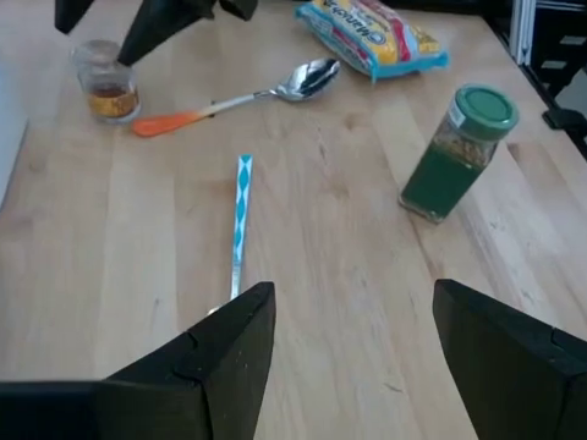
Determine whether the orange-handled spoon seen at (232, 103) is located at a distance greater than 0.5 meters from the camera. no
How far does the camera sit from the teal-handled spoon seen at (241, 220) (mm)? about 296 millimeters
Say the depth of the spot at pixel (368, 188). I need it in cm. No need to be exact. about 34 centimeters
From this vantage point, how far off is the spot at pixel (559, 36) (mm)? about 586 millimeters
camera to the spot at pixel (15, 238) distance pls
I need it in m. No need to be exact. about 0.27 meters
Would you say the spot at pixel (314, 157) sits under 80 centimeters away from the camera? yes
